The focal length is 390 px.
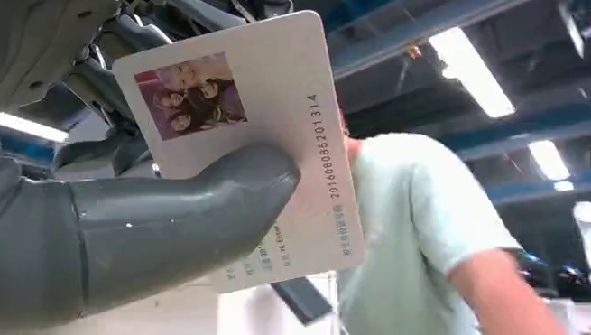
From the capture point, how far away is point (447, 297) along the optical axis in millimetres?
650

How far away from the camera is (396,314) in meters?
0.66

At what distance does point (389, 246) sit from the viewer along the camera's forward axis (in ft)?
2.20

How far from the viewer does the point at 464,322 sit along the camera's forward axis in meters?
0.66

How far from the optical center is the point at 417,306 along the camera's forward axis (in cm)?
64.6

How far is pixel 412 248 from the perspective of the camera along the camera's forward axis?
657 mm

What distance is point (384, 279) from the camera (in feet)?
2.19
